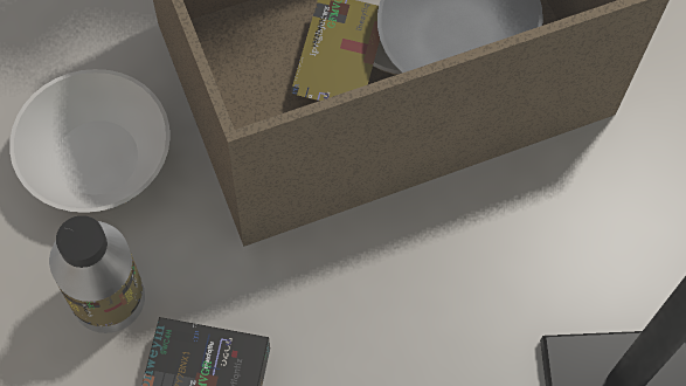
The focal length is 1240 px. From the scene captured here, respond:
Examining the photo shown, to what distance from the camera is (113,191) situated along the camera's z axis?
0.905 metres

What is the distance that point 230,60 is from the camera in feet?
3.127

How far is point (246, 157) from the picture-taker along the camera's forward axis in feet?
2.513

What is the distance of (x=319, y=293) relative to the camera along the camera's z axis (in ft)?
2.890

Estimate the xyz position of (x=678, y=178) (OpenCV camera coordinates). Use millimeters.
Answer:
(249, -11, 922)

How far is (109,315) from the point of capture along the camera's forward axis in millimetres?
834

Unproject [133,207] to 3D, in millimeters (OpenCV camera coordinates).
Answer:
(-153, 11, 905)

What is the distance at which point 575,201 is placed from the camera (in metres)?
0.913

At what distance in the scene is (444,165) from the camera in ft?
2.960

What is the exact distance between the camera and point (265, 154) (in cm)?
77.4

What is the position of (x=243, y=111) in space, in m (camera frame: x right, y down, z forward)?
(-0.075, -0.061, 0.935)

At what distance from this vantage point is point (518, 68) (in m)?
0.802
